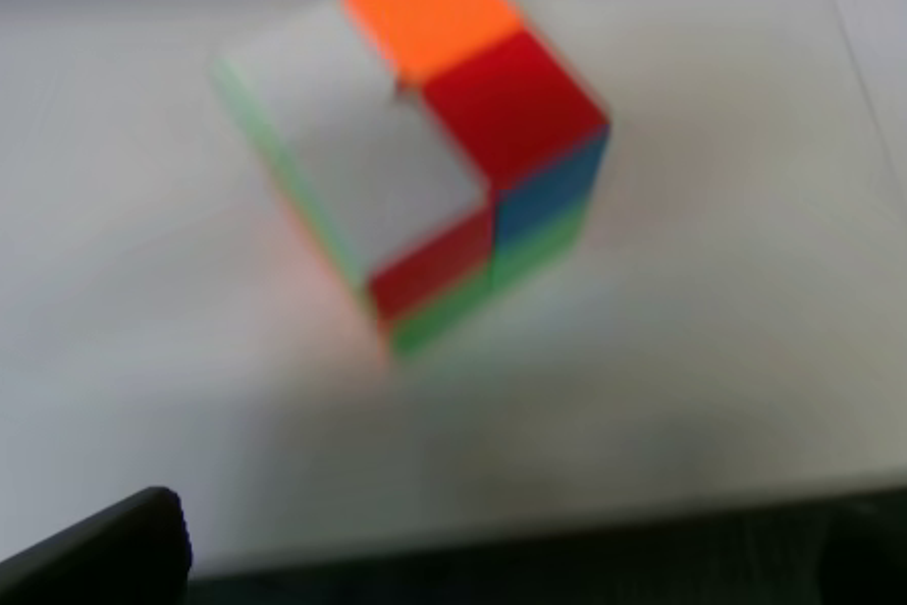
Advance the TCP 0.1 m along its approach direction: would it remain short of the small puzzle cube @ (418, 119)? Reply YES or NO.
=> NO
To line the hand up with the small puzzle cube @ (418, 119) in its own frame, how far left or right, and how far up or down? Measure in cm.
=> Go 1.9 cm to the left and 4.1 cm up.
